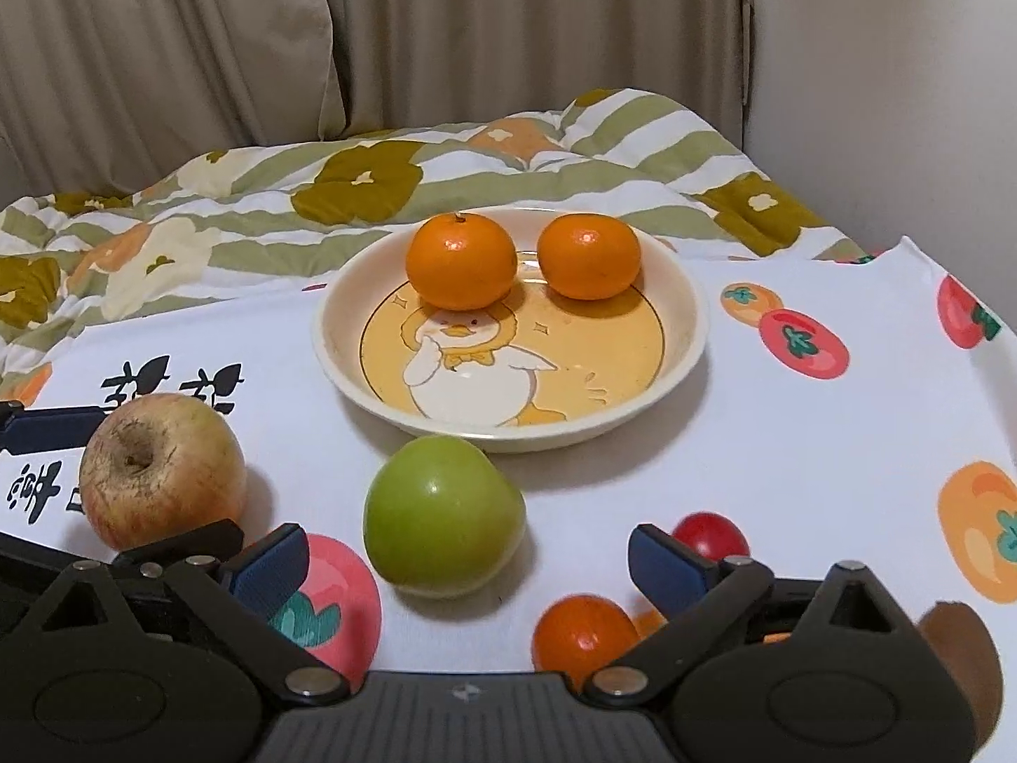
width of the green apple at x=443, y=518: 2.0 inches.
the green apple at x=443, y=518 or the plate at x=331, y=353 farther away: The plate.
